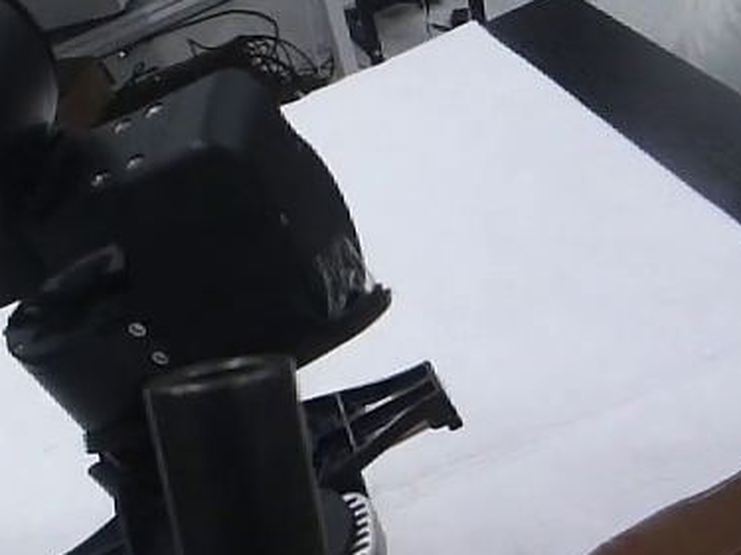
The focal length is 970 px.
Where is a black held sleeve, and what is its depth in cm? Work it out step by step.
Pixel: (226, 494)
Edges: (174, 526), (316, 498)
Span in pixels = √((316 - 174)² + (526 - 498)²) = 145 px
Physical span ≈ 1.7 cm
Depth = focal length · physical span / span in pixels = 970 · 1.7 / 145 = 11.4 cm
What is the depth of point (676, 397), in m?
0.448
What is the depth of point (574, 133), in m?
0.615
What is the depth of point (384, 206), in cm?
62.7
